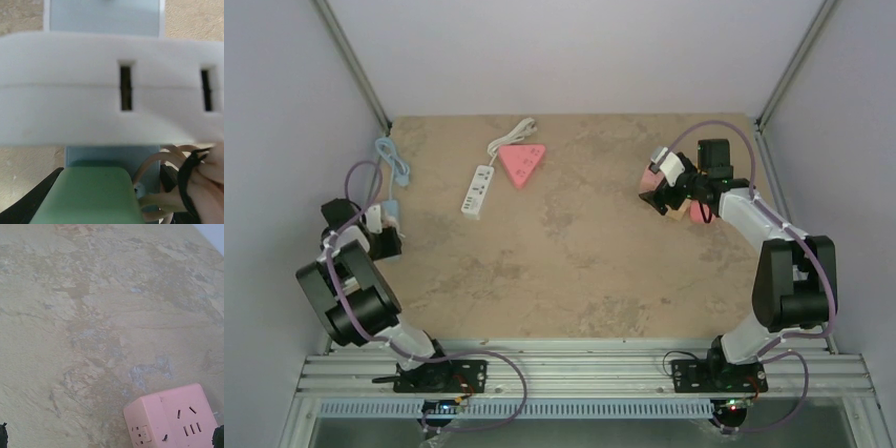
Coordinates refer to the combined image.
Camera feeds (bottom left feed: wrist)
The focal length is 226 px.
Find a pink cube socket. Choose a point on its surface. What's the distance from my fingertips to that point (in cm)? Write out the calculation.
Where the fingertips would meet: pixel (109, 438), depth ≈ 9.6 cm
Pink cube socket: pixel (174, 425), depth ≈ 17.9 cm
Forward = object depth − fingertip depth = 17.9 − 9.6 = 8.3 cm
Right of the fingertips ≈ 5.2 cm
Down from the fingertips ≈ 1.8 cm
Total distance = √(forward² + right² + down²) = √(8.3² + 5.2² + 1.8²) = 10.0 cm
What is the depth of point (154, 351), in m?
0.27
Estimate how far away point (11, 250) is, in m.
0.29
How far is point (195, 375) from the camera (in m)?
0.27
